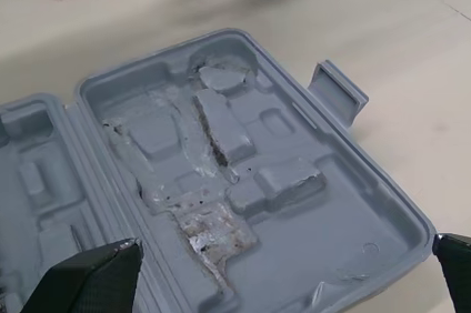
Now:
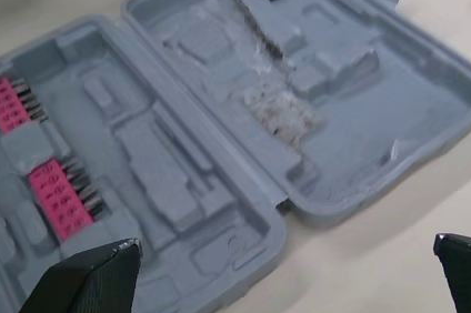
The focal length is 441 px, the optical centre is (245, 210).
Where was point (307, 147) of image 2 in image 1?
[232, 270]
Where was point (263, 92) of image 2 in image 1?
[202, 200]
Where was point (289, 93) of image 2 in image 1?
[226, 206]
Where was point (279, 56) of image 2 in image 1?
[224, 163]
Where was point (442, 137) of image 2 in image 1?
[369, 287]
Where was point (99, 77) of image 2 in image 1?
[36, 160]
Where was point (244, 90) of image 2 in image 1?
[183, 194]
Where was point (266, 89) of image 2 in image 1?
[205, 196]
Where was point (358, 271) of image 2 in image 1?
out of view
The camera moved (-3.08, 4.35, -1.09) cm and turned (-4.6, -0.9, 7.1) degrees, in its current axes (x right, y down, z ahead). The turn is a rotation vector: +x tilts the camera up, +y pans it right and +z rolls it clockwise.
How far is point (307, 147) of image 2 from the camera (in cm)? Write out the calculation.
Same point in image 1: (232, 270)
Lens distortion: small
Without the rotation = (232, 270) rotated by (4.6, 0.9, -7.1) degrees = (244, 235)
Parallax in y = 235 - 147 = 88 px
Pixels from centre = 235 - 210 = 25 px
Depth = (focal length * move down - pixels from centre * move ahead) / parallax = (441 * 4.35 - 25 * (-1.09)) / 88 = (1918.35 - (-27.25)) / 88 = 1945.6 / 88 = 22.1 cm
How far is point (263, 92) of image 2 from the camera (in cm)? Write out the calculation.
Same point in image 1: (202, 200)
Lens distortion: small
Without the rotation = (202, 200) rotated by (4.6, 0.9, -7.1) degrees = (206, 170)
Parallax in y = 170 - 92 = 78 px
Pixels from centre = 170 - 210 = -40 px
Depth = (focal length * move down - pixels from centre * move ahead) / parallax = (441 * 4.35 - (-40) * (-1.09)) / 78 = (1918.35 - 43.6) / 78 = 1874.75 / 78 = 24.0 cm
